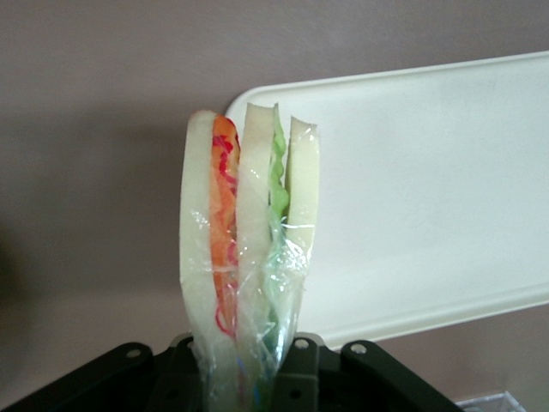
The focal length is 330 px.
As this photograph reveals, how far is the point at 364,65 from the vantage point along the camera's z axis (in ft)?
0.85

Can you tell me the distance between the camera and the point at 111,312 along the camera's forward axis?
0.995ft

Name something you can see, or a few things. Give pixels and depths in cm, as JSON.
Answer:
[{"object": "tray", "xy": [429, 188], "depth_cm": 31.0}, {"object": "sandwich", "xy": [249, 233], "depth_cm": 11.3}]

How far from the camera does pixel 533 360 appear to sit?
1.406ft

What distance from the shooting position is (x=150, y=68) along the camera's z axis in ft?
0.78

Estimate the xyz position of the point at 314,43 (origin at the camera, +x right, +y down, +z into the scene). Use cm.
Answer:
(2.8, -12.5, 24.8)

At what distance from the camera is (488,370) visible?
421mm

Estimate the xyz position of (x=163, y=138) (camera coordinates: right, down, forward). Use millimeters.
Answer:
(-87, -55, 255)

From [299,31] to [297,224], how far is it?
0.19 metres

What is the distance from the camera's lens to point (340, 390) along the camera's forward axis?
0.11 metres

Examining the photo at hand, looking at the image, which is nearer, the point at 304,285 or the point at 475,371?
the point at 304,285

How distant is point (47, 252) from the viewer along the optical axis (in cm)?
27.3

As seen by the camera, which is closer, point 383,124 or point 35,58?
point 35,58

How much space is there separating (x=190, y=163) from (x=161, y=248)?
0.19 meters

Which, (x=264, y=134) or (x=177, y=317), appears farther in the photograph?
(x=177, y=317)

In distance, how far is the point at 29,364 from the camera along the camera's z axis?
1.016 feet

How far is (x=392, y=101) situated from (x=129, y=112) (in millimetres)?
207

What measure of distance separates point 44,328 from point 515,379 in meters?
0.56
